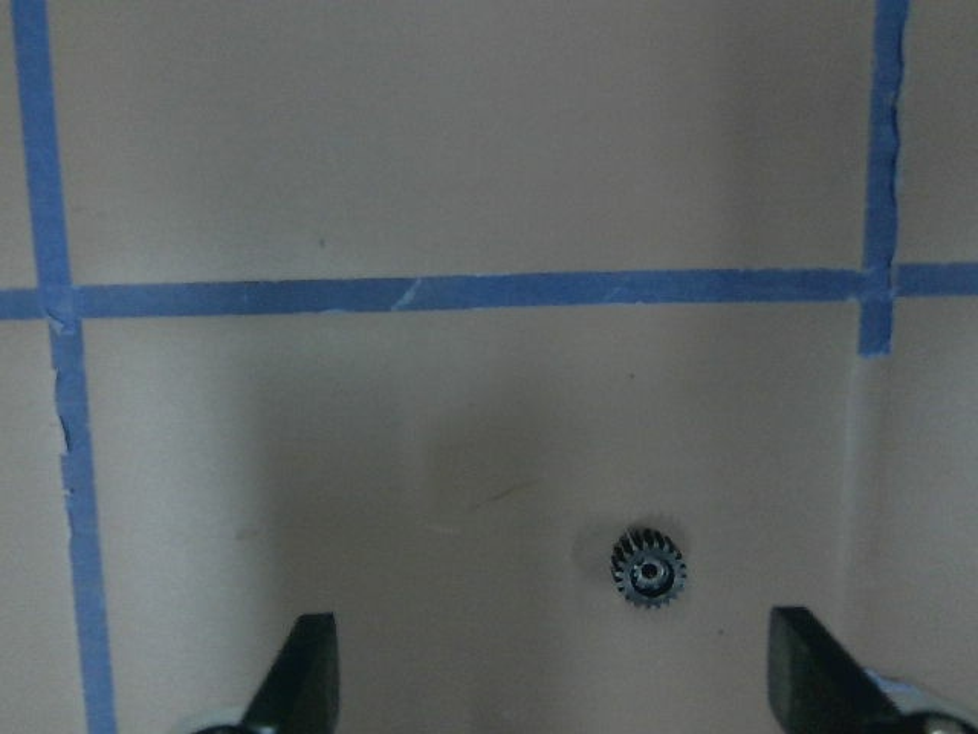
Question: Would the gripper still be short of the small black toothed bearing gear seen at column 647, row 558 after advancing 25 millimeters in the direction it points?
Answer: Yep

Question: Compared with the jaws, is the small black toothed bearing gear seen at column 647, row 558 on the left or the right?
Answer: Right

